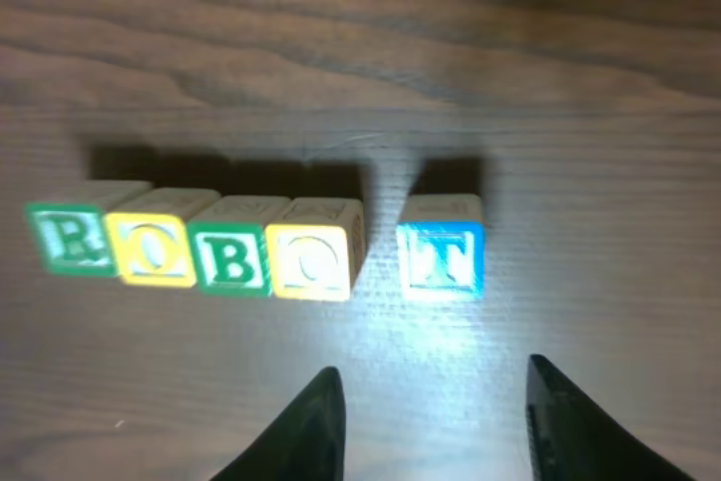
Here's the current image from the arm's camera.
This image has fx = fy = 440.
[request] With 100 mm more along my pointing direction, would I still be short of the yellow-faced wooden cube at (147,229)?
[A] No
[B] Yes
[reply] [A] No
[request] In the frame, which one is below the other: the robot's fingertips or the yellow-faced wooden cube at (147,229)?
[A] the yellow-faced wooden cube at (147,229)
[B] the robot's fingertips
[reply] [B] the robot's fingertips
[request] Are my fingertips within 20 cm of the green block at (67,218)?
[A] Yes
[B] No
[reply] [A] Yes
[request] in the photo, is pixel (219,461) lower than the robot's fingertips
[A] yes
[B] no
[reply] [A] yes
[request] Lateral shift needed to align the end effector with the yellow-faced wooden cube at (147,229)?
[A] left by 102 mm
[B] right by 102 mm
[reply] [A] left by 102 mm
